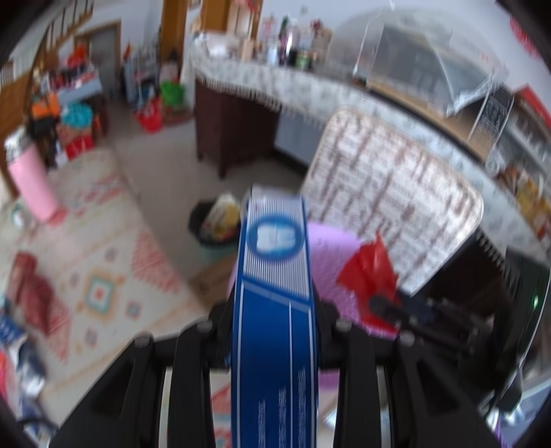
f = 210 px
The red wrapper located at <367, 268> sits 18.7 cm from the camera.
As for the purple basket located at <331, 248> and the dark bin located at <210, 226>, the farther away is the dark bin.
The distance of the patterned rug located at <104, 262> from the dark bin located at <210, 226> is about 75.5 cm.
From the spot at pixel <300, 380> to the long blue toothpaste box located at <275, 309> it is 3.1 cm.
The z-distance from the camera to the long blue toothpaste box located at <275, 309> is 8.0 cm.
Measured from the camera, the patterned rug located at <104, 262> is 21.1 cm away.
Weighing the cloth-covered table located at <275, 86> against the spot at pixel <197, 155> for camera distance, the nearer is the cloth-covered table located at <275, 86>.
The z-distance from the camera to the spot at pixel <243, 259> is 9.2 cm.
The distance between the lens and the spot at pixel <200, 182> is 148.5 cm.
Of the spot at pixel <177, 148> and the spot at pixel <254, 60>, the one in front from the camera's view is the spot at pixel <254, 60>.
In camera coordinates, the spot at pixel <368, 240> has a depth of 48.3 cm.
